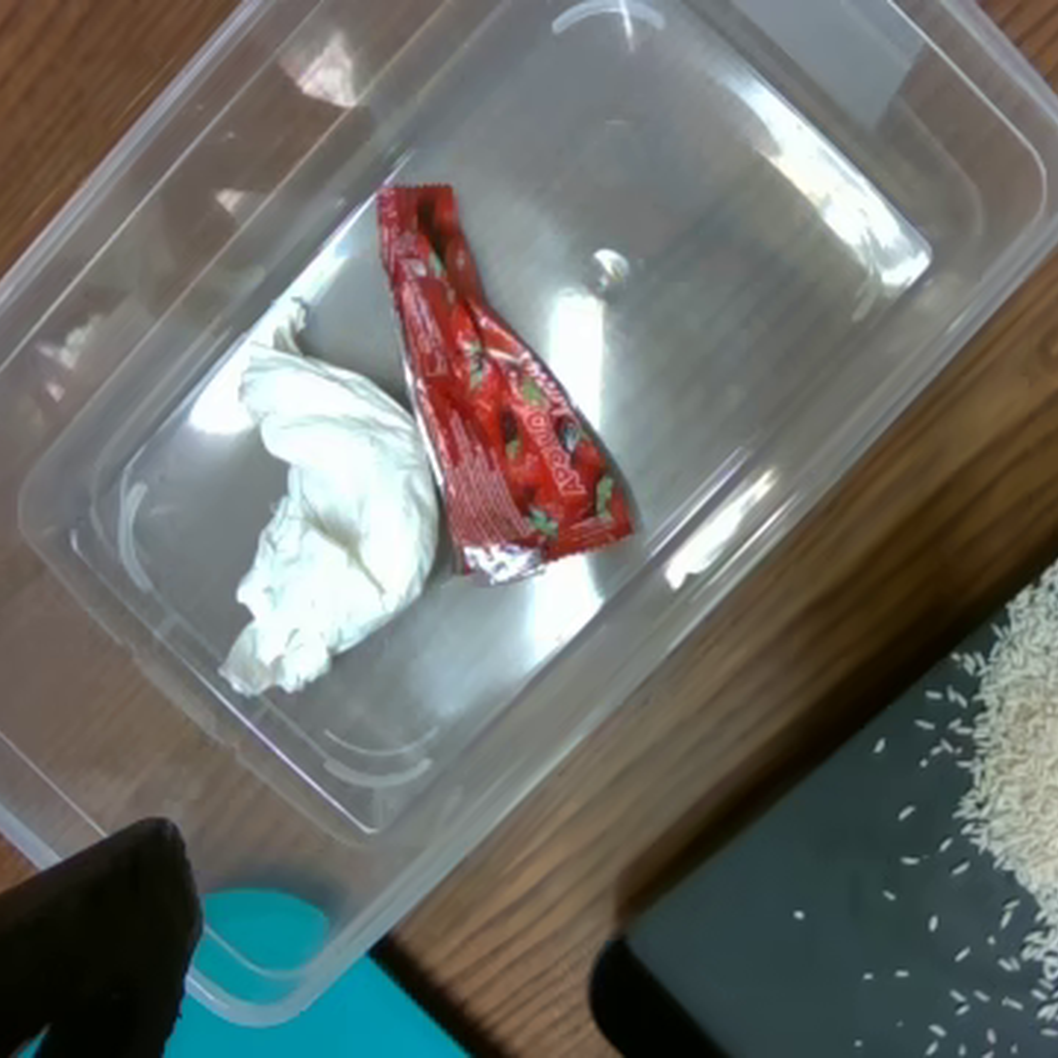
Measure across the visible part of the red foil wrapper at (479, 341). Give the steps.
True size ≈ 13.0 cm
Edge pixels: (428, 187), (552, 560)
Size in pixels = √((552 − 428)² + (560 − 187)²) = 393 px
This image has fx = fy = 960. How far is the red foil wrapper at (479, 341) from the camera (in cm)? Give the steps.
Distance from the camera = focal length × true size ÷ size in pixels = 960 × 13.0 ÷ 393 = 31.8 cm
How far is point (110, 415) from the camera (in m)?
0.339
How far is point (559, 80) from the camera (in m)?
0.328
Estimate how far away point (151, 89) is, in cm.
33.7
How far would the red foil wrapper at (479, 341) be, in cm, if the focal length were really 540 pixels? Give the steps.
Distance from the camera = focal length × true size ÷ size in pixels = 540 × 13.0 ÷ 393 = 17.9 cm
